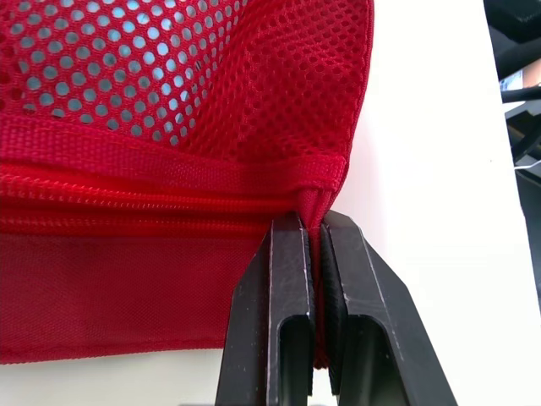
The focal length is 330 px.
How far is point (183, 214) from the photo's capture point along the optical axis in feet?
0.309

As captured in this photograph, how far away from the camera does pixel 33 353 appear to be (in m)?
0.095

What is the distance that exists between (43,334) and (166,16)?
0.105 metres

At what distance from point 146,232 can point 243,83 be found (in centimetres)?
5.7

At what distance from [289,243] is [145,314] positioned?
5.6cm

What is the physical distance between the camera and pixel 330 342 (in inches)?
2.59

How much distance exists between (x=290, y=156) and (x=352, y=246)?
1.54 inches

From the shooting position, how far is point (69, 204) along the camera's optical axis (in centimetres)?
8.0

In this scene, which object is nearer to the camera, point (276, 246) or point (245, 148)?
point (276, 246)

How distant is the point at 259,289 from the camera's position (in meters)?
0.064

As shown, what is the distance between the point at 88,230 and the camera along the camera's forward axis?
8.7cm

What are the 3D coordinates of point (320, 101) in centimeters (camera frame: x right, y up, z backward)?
(1.6, 3.1, -10.4)

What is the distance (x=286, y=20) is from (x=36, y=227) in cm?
10.0

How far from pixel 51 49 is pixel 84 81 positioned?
0.034 ft

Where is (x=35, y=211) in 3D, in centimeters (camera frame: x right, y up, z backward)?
(-5.7, -0.2, -7.9)

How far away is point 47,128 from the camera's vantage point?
0.255ft

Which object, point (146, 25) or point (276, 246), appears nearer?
point (276, 246)

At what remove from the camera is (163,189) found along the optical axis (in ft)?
0.299

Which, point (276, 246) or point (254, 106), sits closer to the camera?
point (276, 246)

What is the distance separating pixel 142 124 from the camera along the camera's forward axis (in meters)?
0.106

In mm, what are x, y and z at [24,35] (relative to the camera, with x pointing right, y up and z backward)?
(-65, 44, -87)
